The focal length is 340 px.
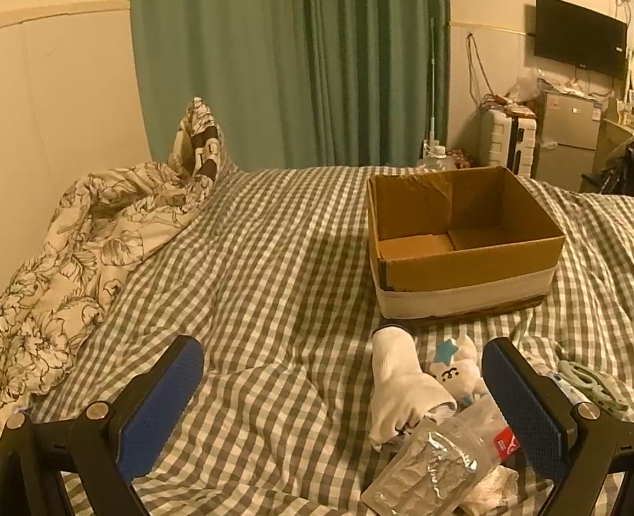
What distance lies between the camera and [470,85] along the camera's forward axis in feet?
6.00

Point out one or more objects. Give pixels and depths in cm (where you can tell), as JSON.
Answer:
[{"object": "crumpled floral quilt", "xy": [54, 284], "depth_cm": 41.7}, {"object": "white sock", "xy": [405, 383], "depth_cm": 27.0}, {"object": "clear foil packet", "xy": [424, 477]}]

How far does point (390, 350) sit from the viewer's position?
318mm

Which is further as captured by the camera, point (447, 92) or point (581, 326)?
point (447, 92)

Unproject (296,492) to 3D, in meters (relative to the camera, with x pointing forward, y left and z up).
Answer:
(0.253, 0.023, -0.212)

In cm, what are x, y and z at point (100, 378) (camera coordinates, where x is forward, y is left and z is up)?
(35.4, 28.4, -15.8)

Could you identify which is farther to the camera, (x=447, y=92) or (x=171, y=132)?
(x=447, y=92)

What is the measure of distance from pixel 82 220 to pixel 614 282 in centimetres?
93.0

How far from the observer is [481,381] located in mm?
281

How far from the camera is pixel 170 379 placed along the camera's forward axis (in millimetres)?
87

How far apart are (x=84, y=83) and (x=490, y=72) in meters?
2.18

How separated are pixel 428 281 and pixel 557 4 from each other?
2293 mm

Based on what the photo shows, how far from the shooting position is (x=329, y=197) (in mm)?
630

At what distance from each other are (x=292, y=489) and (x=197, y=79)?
1189mm

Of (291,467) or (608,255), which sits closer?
(291,467)

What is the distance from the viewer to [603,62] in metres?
1.32

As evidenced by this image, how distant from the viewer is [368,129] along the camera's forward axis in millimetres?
2232

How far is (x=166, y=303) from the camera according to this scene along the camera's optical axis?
1.389ft
